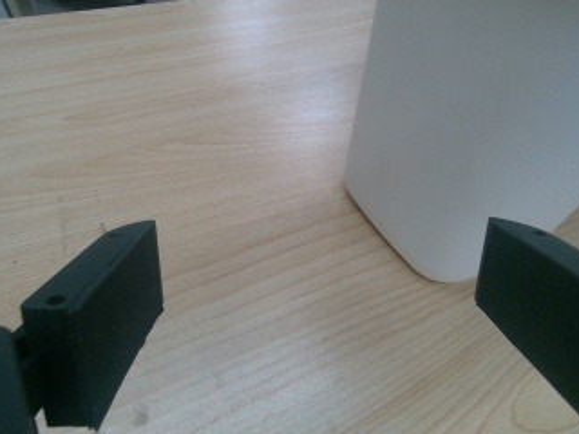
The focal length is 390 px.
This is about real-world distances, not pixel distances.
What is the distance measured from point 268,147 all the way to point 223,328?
0.137 meters

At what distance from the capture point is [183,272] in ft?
0.673

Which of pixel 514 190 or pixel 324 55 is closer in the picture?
pixel 514 190

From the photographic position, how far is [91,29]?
0.366 meters

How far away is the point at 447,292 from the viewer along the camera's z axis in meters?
0.213

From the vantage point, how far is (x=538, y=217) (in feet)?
0.566

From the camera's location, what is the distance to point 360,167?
8.82 inches

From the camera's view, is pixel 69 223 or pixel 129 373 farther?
pixel 69 223

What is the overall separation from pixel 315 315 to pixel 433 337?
59 mm

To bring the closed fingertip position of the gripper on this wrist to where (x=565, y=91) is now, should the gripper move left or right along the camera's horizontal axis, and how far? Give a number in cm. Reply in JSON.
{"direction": "right", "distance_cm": 8.0}

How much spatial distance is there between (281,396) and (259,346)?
0.025 metres

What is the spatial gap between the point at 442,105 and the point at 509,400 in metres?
0.135

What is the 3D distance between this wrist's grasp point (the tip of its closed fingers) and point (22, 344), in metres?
0.073

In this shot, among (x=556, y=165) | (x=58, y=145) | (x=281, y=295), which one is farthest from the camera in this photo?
(x=58, y=145)

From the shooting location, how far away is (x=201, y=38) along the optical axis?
374 millimetres

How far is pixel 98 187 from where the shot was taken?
23.7cm

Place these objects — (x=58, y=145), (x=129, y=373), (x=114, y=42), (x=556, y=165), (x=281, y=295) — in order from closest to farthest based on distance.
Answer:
(x=556, y=165), (x=129, y=373), (x=281, y=295), (x=58, y=145), (x=114, y=42)

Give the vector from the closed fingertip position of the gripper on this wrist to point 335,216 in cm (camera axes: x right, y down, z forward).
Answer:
(2.1, -0.8, 12.7)

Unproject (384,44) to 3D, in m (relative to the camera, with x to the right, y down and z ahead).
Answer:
(0.042, -0.076, 0.174)

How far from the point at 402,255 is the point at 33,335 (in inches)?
7.42

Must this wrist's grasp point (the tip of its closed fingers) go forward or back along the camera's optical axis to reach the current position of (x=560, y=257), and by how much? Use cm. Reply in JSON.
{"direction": "back", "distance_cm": 3.6}

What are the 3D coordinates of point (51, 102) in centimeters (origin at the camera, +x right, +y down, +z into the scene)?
(-17.9, -8.6, 28.9)

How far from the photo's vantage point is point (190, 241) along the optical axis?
0.717 ft

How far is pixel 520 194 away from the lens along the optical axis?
156 millimetres

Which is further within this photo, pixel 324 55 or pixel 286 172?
pixel 324 55

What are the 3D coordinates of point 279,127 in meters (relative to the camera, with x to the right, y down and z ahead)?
(-0.008, -0.067, 0.294)

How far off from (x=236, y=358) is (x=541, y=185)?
0.481 ft
